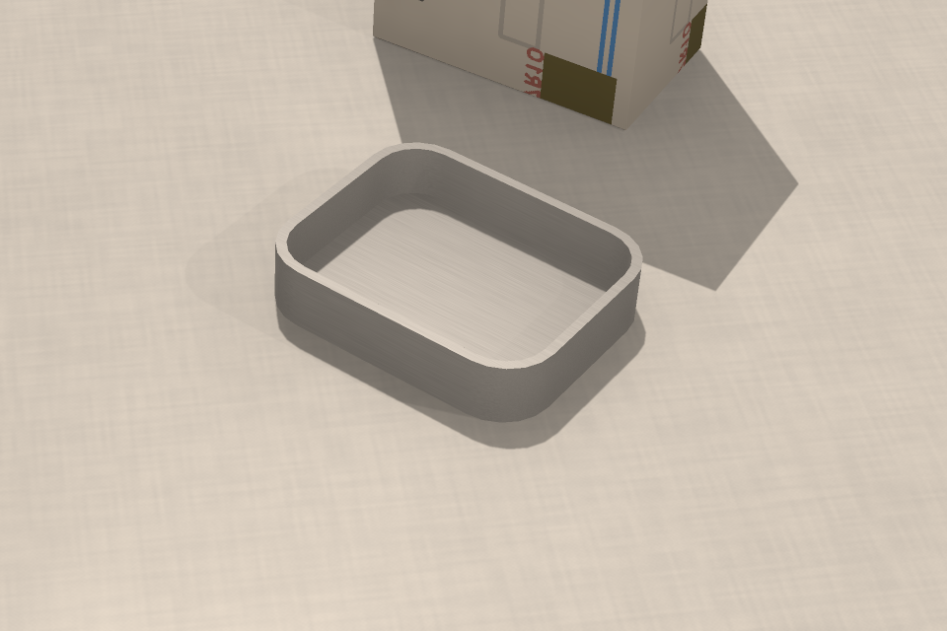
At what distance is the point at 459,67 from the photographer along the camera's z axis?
0.784 m

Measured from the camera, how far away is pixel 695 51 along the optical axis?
2.624 feet

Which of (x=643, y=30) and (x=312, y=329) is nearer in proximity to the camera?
(x=312, y=329)

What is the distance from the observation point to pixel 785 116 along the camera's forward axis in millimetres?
777

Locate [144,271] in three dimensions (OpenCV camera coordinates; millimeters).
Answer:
(-97, -13, 696)

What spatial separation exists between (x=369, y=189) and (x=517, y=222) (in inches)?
1.80

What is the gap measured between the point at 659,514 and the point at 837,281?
0.389ft

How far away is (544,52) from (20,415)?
21.9 cm

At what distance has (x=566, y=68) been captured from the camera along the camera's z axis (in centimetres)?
76.2

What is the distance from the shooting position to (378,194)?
72.0 centimetres

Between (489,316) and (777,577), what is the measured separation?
122 mm

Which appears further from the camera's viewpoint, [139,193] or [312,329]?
[139,193]

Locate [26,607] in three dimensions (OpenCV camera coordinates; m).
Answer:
(-0.112, 0.074, 0.593)

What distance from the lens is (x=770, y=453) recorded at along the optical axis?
653mm

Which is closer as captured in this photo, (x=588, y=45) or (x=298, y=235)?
(x=298, y=235)

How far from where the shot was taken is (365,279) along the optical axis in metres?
0.695

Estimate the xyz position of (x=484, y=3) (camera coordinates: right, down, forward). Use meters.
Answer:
(0.004, -0.101, 0.764)

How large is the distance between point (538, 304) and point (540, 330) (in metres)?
0.012

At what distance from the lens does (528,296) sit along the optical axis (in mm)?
693

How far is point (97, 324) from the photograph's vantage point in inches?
26.62

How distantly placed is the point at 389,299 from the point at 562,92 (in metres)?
0.118
